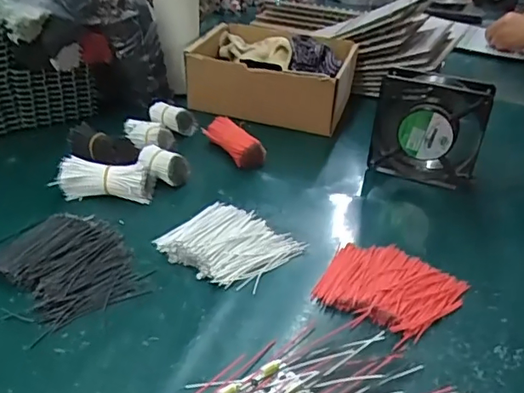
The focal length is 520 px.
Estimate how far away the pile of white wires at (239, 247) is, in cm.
48.7
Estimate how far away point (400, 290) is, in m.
0.440
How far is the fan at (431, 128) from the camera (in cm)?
58.7
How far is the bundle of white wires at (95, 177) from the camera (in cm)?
53.8
